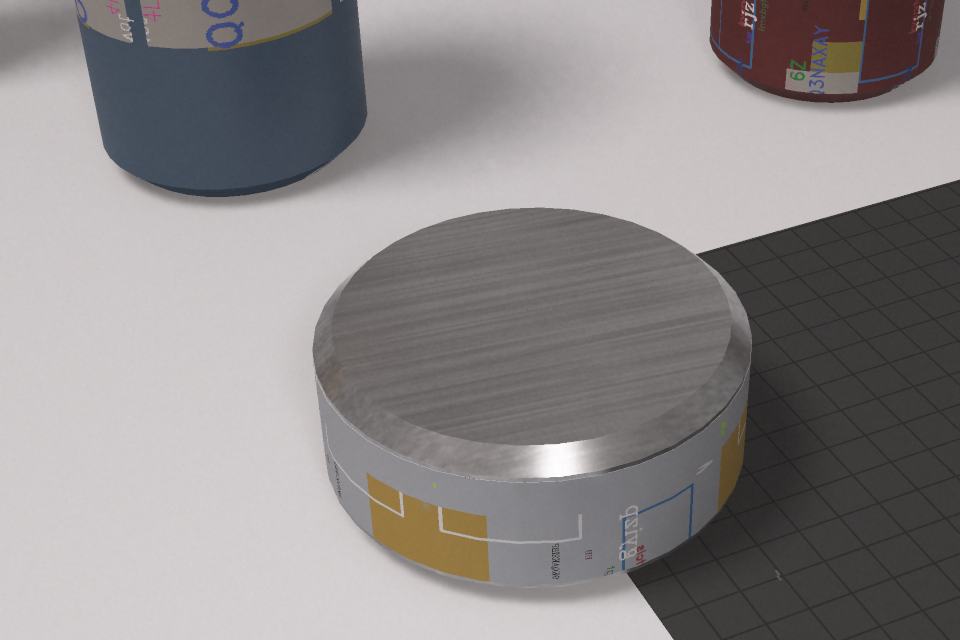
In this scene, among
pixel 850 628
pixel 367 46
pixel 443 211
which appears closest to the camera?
pixel 850 628

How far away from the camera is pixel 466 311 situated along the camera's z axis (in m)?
0.315

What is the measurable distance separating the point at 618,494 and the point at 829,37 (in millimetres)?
190

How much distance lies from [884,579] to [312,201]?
183 millimetres

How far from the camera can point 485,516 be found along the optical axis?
289 millimetres

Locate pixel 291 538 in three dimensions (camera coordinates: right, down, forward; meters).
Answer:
(-0.037, 0.043, 0.317)

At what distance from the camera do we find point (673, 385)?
11.60 inches

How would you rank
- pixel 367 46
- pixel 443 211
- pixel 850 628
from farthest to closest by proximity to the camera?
pixel 367 46, pixel 443 211, pixel 850 628

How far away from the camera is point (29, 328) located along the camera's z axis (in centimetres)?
37.7

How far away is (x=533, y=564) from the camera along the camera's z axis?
0.966 ft

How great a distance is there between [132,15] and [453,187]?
3.59 inches

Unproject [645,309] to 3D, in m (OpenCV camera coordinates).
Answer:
(0.032, -0.002, 0.314)

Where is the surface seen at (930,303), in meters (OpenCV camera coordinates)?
(0.103, -0.004, 0.371)

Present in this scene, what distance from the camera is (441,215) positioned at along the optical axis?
1.342 ft

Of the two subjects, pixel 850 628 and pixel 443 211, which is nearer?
pixel 850 628

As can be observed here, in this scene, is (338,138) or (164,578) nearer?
(164,578)

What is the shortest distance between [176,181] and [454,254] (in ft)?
0.362

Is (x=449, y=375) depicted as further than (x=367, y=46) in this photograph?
No

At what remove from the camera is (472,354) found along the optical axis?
304 millimetres

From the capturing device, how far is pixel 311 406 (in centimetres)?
35.0

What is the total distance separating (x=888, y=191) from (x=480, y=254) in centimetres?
13.1

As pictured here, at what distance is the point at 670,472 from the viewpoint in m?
0.291

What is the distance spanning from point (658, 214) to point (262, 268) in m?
0.099
